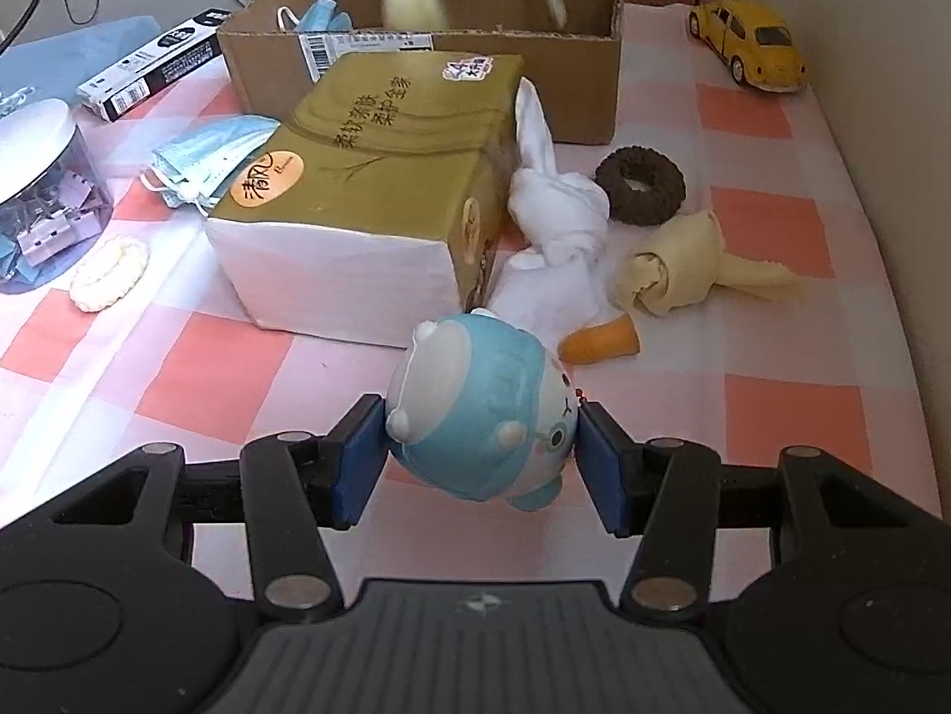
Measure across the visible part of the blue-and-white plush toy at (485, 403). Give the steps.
Physical size ~ 4.0 cm
Edges: (457, 498), (509, 323)
Apparent size = sqrt((509 - 457)**2 + (498 - 323)**2) = 183 px
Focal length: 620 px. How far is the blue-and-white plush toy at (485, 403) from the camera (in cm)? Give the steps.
Depth = focal length * physical size / apparent size = 620 * 4.0 / 183 = 13.6 cm
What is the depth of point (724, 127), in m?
0.328
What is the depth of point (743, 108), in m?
0.344
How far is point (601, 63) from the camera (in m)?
0.284
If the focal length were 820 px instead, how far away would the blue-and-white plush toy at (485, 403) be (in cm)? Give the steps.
Depth = focal length * physical size / apparent size = 820 * 4.0 / 183 = 17.9 cm
